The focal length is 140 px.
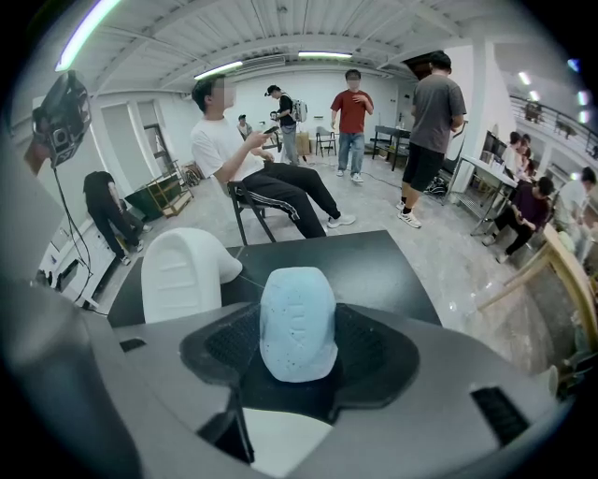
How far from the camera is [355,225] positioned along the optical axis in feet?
4.595

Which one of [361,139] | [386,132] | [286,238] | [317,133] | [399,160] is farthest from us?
[317,133]

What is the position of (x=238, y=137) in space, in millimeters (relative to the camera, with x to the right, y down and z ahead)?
(-498, -749, 848)

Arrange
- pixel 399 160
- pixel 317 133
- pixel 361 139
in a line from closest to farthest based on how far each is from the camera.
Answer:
pixel 361 139 → pixel 399 160 → pixel 317 133

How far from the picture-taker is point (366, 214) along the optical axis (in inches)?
59.86

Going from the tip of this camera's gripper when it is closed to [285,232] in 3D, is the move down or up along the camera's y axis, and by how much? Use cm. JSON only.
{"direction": "up", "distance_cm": 11.0}

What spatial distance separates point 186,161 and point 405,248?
199.56 inches

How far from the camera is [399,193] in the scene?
1821 millimetres

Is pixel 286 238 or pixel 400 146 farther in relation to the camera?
pixel 400 146

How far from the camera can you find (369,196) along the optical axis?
178.5 cm

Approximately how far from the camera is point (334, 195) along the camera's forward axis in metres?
1.846

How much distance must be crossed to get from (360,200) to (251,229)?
1392mm

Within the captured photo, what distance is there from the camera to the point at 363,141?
1696 millimetres

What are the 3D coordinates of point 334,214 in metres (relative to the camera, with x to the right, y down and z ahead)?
(0.293, -0.234, 1.378)

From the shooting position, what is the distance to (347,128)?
164.5cm

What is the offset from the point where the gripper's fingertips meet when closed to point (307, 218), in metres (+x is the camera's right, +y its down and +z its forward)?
(0.021, -0.181, 0.805)

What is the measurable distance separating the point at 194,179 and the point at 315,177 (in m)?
3.326

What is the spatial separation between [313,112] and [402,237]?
13.456 feet

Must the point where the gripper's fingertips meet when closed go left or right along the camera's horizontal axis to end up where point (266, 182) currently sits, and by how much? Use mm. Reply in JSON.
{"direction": "left", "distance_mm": 250}

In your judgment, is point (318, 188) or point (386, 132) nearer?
point (318, 188)

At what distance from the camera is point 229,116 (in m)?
2.952

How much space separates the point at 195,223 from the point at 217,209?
0.373m

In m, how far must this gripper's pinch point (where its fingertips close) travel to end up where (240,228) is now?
1.189

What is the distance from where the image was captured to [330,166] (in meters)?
2.714

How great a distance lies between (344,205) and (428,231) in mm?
1025

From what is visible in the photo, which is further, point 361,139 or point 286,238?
point 361,139

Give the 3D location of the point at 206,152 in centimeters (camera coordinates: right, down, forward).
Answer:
(-61.0, -52.0, 67.2)
